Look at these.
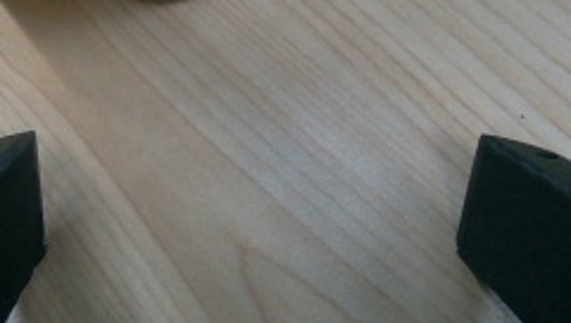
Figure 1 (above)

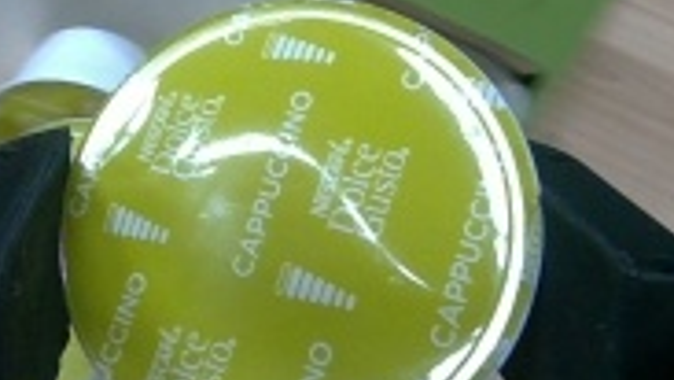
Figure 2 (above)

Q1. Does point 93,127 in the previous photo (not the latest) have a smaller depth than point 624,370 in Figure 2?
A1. nope

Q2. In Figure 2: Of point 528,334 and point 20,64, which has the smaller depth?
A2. point 528,334

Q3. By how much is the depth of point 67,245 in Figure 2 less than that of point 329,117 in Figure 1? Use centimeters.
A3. 2.9

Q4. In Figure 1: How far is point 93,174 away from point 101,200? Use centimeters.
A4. 0.6

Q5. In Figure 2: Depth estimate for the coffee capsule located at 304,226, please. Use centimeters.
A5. 8.4

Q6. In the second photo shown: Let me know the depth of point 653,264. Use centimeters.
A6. 7.7

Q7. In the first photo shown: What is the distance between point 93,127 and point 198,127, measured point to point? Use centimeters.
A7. 2.3

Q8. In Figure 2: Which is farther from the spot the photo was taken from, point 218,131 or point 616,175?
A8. point 616,175

